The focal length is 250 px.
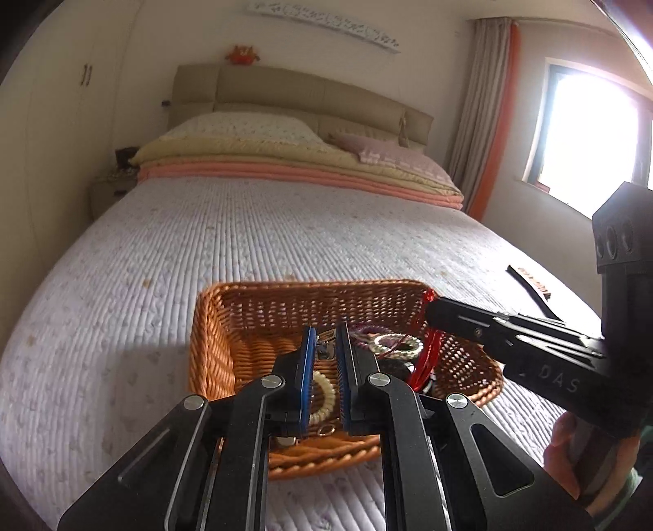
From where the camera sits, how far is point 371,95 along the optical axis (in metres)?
1.435

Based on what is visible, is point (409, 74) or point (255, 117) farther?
point (409, 74)

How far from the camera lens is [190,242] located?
42.1 cm

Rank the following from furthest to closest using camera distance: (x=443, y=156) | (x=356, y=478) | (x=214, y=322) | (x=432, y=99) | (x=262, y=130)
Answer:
1. (x=443, y=156)
2. (x=432, y=99)
3. (x=262, y=130)
4. (x=214, y=322)
5. (x=356, y=478)

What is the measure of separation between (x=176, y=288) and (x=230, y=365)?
6.57 inches

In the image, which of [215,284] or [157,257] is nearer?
[215,284]

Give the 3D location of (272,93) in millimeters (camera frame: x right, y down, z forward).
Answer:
(-335, -1085, 1235)

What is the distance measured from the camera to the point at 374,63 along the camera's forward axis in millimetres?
1385

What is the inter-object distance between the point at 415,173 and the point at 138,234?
1267mm

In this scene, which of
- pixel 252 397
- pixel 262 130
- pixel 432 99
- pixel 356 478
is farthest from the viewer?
pixel 432 99

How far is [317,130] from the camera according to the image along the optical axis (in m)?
1.406

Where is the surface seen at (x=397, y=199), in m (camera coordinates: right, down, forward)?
(0.350, -0.355, 1.180)

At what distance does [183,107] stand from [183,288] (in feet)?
4.748

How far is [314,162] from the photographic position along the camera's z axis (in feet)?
3.334

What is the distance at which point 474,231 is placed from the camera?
1038mm

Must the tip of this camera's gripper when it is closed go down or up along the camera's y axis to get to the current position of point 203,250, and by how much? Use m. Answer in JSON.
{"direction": "up", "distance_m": 0.070}

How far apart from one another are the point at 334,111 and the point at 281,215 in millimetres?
1211

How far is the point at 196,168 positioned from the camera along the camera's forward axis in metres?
0.834

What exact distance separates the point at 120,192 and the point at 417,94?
2277 mm

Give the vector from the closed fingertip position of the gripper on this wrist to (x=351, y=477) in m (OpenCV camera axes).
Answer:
(0.021, 0.138, 0.027)

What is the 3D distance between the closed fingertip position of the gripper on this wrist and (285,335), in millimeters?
155

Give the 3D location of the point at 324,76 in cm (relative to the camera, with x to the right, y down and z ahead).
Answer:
(-1.4, -135.8, 137.3)

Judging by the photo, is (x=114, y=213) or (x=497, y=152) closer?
(x=114, y=213)

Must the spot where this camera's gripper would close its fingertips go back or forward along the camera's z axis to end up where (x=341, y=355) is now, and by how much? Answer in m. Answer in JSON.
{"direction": "back", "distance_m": 0.034}

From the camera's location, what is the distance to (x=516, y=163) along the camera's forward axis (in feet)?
4.777

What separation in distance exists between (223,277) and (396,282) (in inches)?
9.80

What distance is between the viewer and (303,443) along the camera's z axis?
0.529 feet
